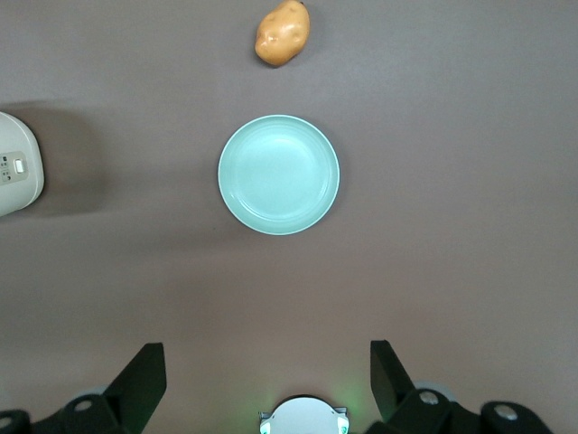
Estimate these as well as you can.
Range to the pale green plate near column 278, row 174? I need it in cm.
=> 58.1cm
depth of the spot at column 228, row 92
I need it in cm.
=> 55.2cm
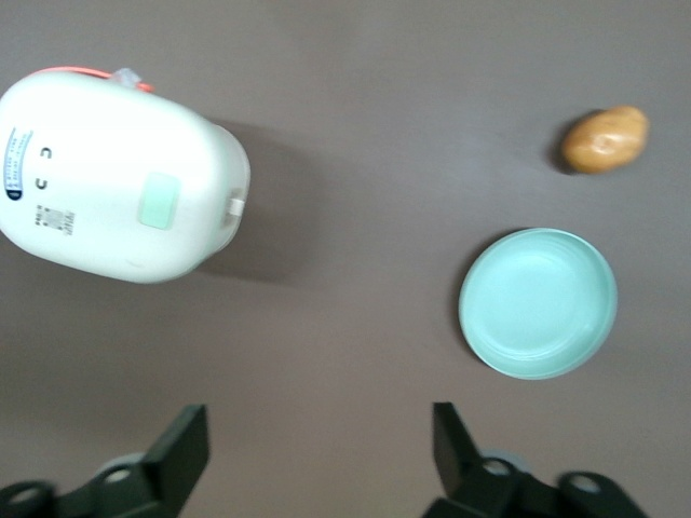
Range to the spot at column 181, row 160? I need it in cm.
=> 33.6cm
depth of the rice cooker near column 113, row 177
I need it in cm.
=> 33.0cm
